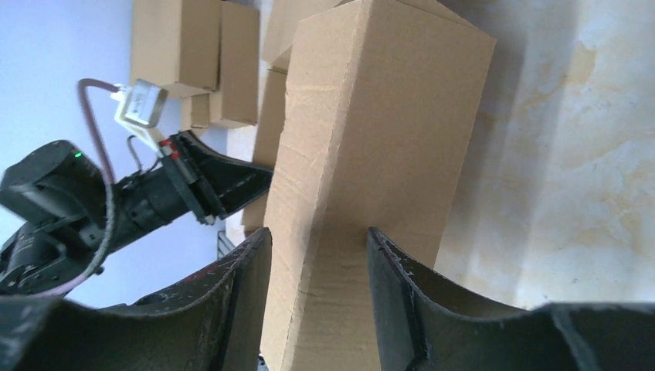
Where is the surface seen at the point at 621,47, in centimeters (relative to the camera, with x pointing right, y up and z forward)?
(13.2, 6.3, 14.9)

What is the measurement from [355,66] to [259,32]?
47.5cm

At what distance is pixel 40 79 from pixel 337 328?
743mm

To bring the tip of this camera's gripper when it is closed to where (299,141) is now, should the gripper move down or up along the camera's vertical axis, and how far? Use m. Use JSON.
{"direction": "up", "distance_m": 0.045}

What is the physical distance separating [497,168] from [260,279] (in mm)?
157

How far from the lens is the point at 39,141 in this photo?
2.028 feet

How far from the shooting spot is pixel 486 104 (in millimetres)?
207

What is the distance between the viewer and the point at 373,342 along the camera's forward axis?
16.4 centimetres

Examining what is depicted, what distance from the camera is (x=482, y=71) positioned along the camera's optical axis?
0.510 feet

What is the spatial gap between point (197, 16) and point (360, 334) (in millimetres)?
507

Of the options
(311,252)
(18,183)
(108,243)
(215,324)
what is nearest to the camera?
(215,324)

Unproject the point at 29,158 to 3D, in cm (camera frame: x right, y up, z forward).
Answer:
(-26.1, 2.5, 28.9)

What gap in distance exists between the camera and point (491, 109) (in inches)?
8.01

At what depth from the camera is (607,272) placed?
0.15 metres

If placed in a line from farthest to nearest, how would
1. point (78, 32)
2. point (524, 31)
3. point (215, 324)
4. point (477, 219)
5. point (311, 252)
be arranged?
point (78, 32)
point (477, 219)
point (524, 31)
point (311, 252)
point (215, 324)

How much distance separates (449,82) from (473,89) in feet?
0.05

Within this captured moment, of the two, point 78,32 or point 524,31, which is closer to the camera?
point 524,31

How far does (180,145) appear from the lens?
330 millimetres

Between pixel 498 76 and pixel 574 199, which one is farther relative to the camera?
pixel 498 76

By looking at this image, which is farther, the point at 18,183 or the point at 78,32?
the point at 78,32

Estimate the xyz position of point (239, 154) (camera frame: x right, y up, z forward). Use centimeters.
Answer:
(-17.5, 6.5, 66.4)

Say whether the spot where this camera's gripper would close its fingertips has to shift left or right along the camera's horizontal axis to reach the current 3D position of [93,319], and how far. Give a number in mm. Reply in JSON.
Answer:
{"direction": "left", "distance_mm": 23}

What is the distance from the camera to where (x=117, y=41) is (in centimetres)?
65.6

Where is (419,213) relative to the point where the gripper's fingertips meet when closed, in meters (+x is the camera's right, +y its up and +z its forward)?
(0.047, 0.008, 0.010)

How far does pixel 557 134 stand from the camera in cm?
17.2

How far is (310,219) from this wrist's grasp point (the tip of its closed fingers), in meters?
0.007

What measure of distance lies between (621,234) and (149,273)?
0.83m
